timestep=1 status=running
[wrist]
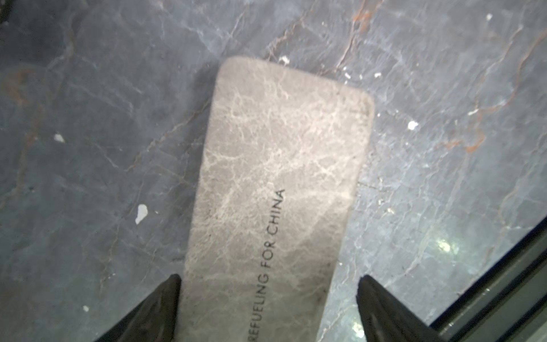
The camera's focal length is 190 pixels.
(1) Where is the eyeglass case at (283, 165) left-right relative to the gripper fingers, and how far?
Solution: right 5 mm
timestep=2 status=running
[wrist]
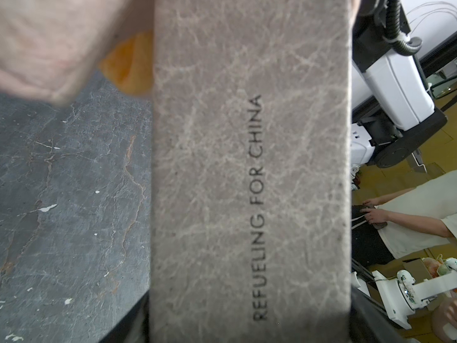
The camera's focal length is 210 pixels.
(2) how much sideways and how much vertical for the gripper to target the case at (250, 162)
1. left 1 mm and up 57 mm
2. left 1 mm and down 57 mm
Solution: 1
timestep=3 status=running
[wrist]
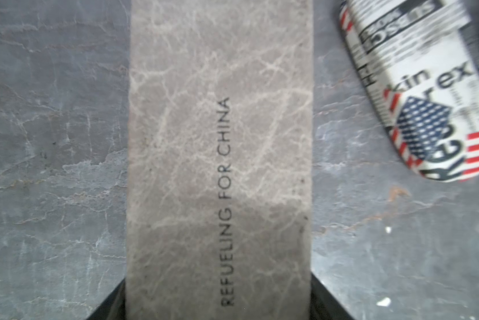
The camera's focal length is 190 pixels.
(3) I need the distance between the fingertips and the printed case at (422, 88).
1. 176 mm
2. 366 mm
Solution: 1
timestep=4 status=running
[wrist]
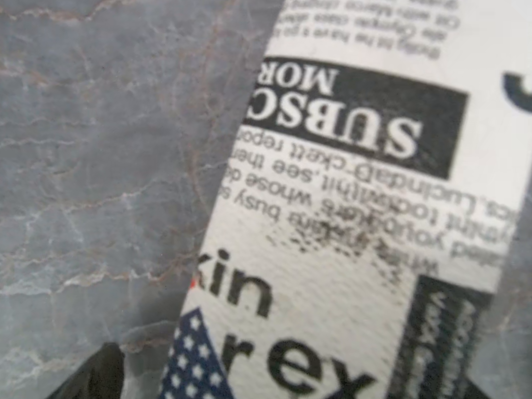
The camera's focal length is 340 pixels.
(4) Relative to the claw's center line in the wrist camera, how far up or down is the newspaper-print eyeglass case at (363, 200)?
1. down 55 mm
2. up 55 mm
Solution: 2
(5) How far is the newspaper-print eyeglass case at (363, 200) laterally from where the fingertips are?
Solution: right 17 mm
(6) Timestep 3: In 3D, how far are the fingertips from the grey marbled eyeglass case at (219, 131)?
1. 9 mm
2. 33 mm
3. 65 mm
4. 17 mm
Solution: 3
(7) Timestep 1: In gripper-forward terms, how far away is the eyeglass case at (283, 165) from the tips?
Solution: 8 mm
